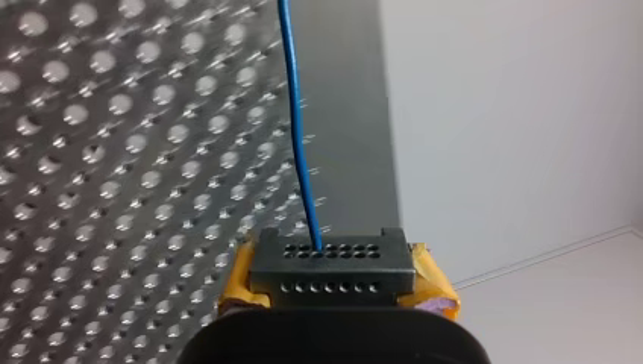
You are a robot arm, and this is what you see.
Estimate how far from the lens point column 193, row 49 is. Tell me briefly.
Looking through the camera, point column 193, row 49 is about 21.0 centimeters away.
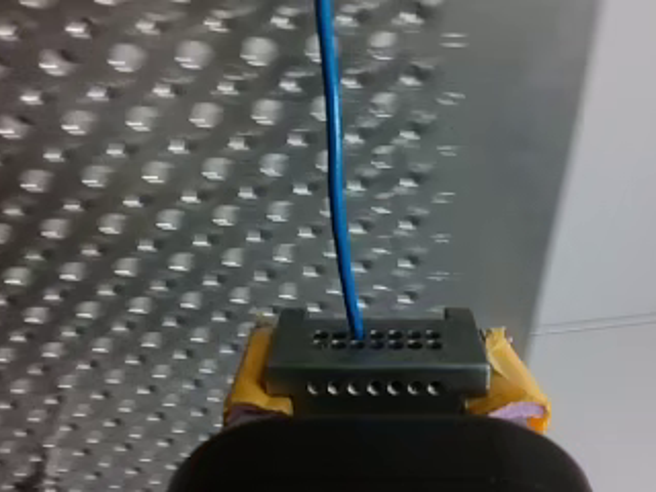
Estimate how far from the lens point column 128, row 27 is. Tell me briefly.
Looking through the camera, point column 128, row 27 is about 19.1 centimeters away.
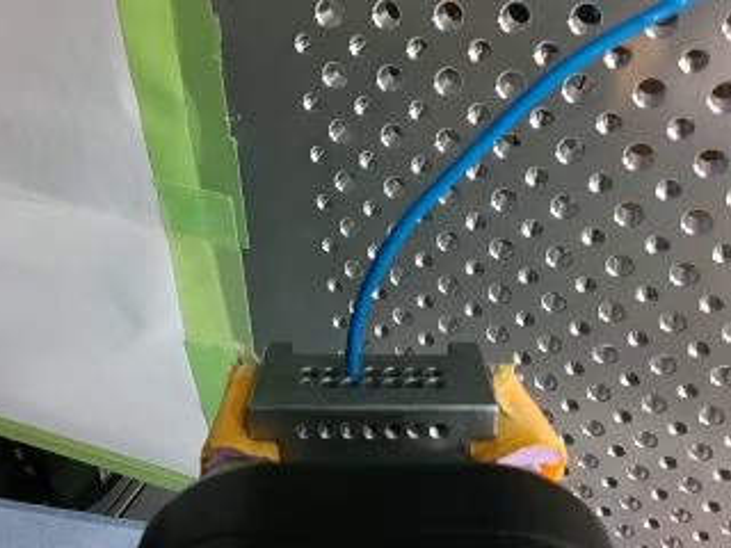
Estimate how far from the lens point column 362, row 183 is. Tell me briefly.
Looking through the camera, point column 362, row 183 is about 25.8 centimeters away.
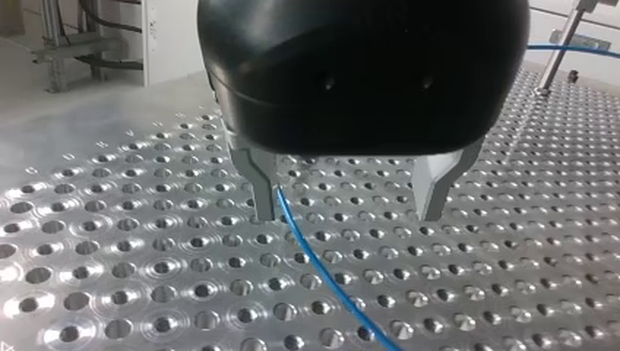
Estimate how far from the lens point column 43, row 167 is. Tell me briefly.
Looking through the camera, point column 43, row 167 is about 21.7 centimeters away.
